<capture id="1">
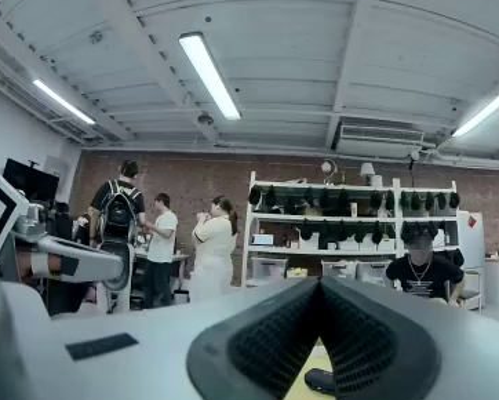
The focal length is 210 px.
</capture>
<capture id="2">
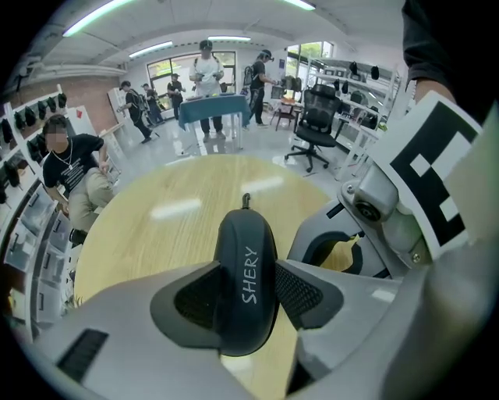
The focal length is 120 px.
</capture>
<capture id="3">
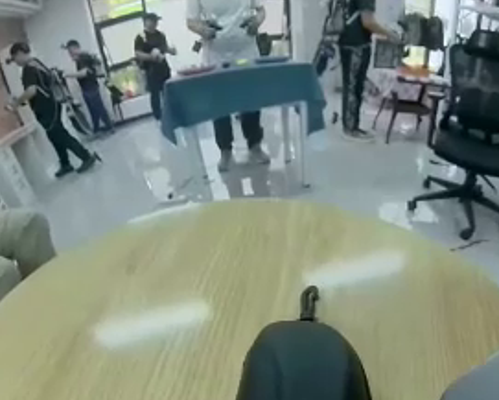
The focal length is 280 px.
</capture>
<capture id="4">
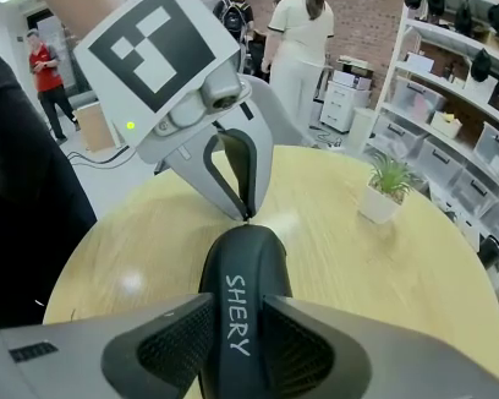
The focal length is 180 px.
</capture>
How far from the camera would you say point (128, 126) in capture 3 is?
~5.58 m

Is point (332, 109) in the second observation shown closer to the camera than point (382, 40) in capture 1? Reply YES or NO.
YES

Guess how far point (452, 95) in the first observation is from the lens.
~1.60 m

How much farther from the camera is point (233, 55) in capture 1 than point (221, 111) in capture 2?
0.75 m

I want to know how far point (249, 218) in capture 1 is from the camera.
~2.92 m

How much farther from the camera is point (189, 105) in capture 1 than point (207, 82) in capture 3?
1.42 m

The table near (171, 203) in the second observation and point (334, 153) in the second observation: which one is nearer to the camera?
the table near (171, 203) in the second observation

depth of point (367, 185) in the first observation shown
~2.83 m

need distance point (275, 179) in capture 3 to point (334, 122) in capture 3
~1.63 m

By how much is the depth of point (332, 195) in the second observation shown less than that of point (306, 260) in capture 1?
1.82 m

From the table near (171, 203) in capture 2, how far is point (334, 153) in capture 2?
~2.54 m

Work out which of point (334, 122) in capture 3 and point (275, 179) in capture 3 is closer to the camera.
point (275, 179) in capture 3

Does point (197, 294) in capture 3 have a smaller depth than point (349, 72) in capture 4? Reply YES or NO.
YES

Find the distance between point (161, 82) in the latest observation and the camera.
~0.09 m

